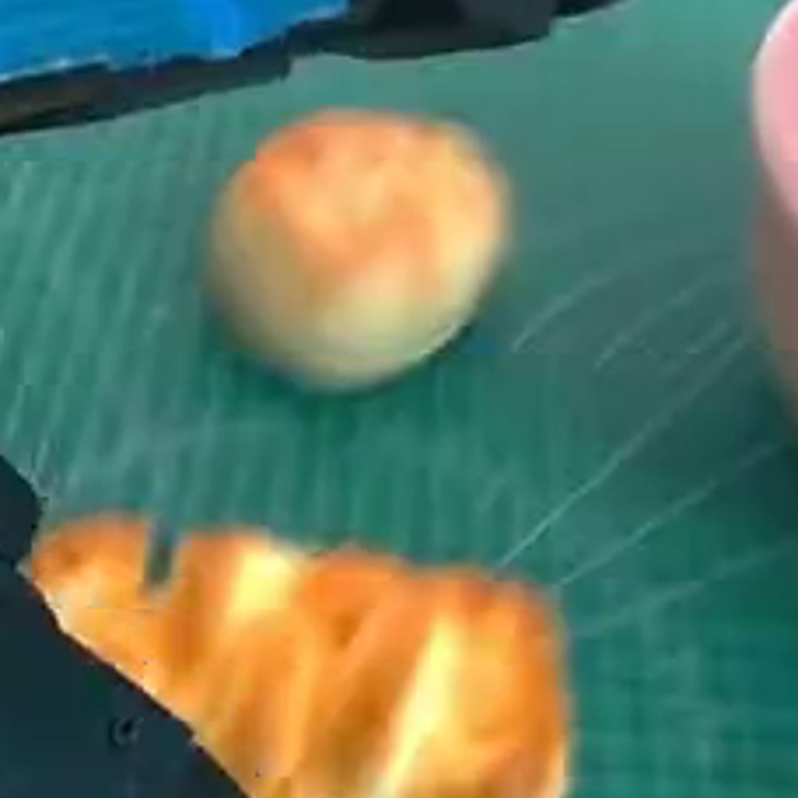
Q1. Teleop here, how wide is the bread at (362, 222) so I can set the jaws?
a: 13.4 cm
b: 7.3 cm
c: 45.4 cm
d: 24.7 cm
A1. b

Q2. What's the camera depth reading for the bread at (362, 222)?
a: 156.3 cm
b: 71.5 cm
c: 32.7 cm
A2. c

